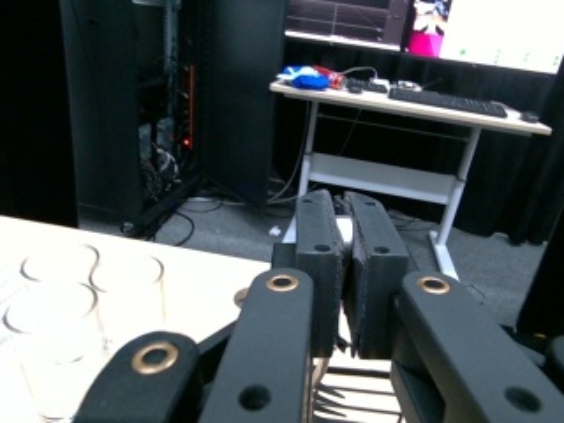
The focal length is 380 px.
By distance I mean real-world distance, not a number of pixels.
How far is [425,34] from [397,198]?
920mm

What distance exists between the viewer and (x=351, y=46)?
5.378 feet

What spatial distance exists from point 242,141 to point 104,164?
59.4 cm

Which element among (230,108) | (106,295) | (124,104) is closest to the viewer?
(106,295)

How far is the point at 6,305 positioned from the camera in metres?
0.456

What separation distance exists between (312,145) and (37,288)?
1573 millimetres

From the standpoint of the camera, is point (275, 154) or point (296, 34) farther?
point (275, 154)

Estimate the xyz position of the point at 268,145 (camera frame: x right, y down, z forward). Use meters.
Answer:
(-0.054, -0.285, 1.657)

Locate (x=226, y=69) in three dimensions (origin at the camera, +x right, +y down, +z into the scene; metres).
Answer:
(-0.256, -0.660, 1.796)

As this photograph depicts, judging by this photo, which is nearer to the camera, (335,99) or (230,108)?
(335,99)

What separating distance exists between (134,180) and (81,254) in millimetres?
1311

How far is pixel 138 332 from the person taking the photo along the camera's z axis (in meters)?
0.358

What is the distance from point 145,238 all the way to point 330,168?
3.027 ft

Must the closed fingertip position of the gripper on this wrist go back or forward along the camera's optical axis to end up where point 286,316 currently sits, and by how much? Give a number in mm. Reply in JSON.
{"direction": "back", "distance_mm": 49}

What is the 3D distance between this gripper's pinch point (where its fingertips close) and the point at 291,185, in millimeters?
2025

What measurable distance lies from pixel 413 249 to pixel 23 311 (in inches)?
69.89

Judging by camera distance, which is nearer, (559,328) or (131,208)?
(559,328)

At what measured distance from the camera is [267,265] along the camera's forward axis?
0.568 metres

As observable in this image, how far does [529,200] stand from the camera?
190.3cm

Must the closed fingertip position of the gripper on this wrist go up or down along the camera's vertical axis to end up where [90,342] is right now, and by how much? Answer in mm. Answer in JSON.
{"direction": "down", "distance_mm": 99}

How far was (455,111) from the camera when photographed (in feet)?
4.303

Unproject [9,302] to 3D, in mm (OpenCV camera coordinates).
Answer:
(-315, 105, 460)

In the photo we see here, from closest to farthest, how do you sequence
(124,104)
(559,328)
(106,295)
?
(106,295) → (559,328) → (124,104)

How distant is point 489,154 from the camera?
1.873m

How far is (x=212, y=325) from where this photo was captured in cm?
45.3

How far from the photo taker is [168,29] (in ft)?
6.060

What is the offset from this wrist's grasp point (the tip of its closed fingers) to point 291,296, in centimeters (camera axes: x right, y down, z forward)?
(-1.4, 0.9, -4.4)
